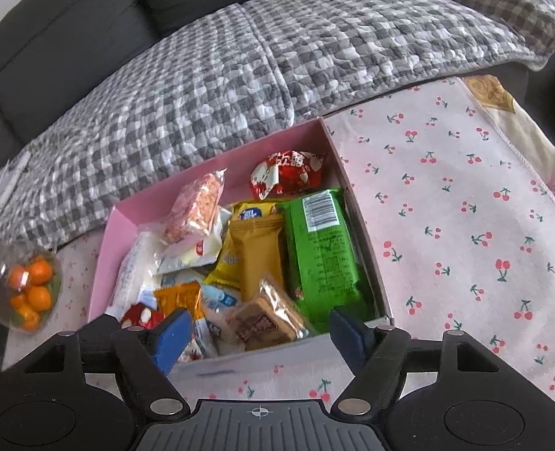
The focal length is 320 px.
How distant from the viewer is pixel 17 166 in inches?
24.04

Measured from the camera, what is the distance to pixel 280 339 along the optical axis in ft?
0.59

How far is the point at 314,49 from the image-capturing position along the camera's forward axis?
0.32 metres

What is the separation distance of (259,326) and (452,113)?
275mm

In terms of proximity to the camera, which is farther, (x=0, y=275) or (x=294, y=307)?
(x=0, y=275)

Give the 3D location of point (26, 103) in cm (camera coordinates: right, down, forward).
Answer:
(-73.3, -37.0, 67.7)

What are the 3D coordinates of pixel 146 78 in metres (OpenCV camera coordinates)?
(-0.230, -0.265, 0.493)

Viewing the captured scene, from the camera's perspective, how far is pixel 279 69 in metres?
0.33

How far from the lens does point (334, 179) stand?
0.890 feet

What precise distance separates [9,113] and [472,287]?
1.15 metres

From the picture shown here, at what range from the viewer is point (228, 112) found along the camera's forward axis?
0.33 meters

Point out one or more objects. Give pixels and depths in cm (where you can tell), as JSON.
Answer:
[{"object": "pink box", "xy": [119, 240], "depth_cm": 32.5}, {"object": "gold pack", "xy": [256, 253], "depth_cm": 23.1}, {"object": "red candy bag", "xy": [289, 173], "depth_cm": 27.9}, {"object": "pink bar", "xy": [194, 205], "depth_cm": 25.9}, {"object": "checked blanket", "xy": [261, 47], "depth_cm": 35.6}, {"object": "clear brown biscuit pack", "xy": [265, 321]}]

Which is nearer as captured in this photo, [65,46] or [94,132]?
[94,132]

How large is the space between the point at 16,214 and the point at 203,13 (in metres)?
0.58

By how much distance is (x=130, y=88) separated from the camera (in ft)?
1.59

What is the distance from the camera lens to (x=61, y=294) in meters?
0.37

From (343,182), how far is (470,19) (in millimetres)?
305

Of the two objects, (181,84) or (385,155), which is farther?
(181,84)
